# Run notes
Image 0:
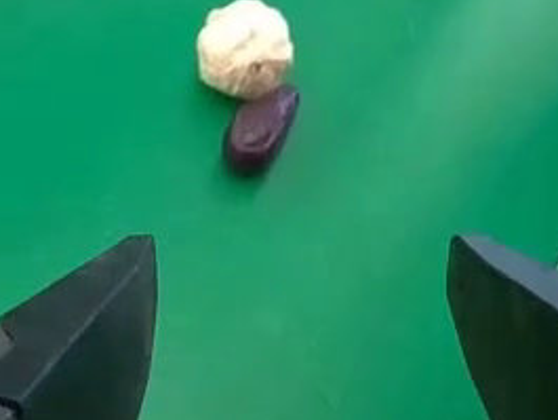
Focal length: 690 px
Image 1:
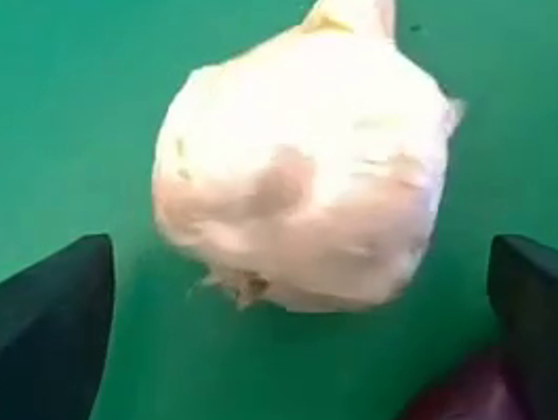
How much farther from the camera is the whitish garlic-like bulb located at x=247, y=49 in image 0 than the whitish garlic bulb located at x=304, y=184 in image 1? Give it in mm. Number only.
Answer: 218
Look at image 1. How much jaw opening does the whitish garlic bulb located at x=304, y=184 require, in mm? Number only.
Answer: 43
